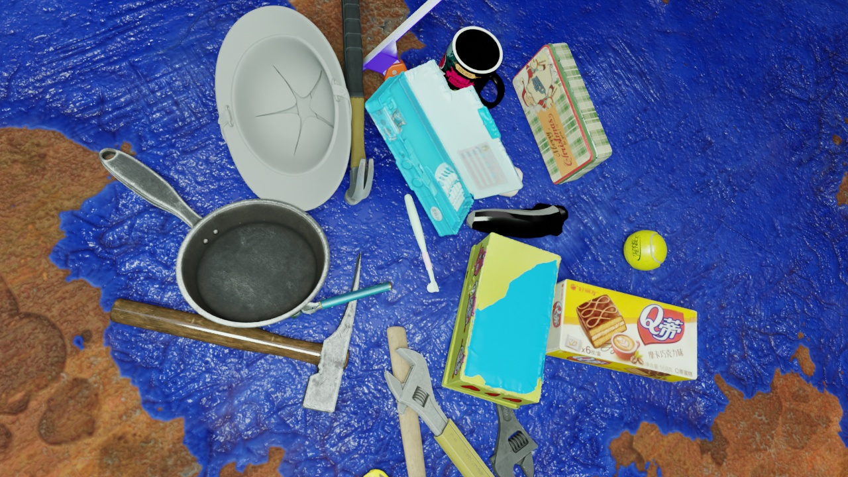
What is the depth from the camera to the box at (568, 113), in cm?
97.8
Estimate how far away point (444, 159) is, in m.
0.790
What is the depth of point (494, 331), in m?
0.818
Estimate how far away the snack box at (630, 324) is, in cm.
92.7
